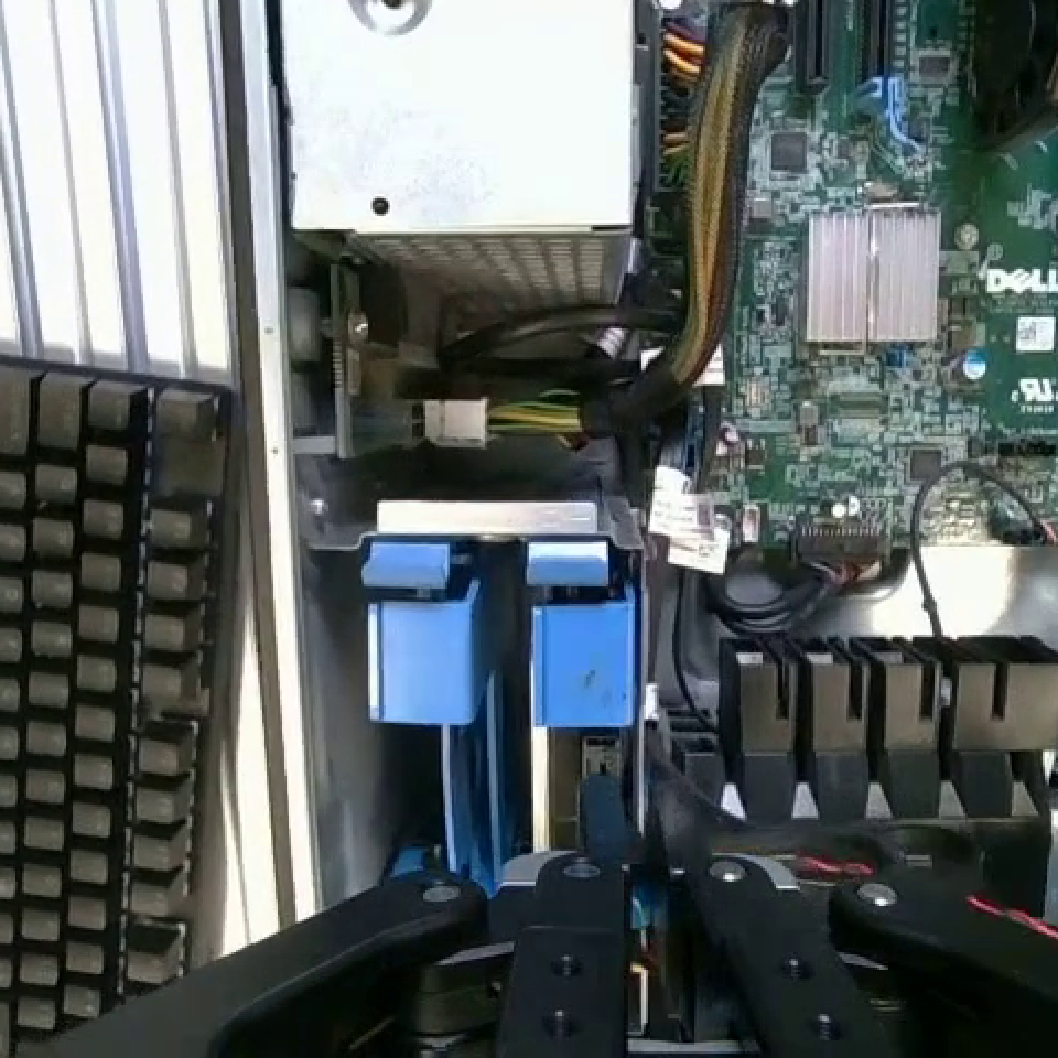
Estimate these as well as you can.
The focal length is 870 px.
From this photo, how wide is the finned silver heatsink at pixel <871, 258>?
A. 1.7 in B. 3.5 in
A
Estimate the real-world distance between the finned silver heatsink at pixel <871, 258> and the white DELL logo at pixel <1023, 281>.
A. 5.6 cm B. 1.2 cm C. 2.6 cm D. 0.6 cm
A
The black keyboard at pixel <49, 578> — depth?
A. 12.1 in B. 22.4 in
A
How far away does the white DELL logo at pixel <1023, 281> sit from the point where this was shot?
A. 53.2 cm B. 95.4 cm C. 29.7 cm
C
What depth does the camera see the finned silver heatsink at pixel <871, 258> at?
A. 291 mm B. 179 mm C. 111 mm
A
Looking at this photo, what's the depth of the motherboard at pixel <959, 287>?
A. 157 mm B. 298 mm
B
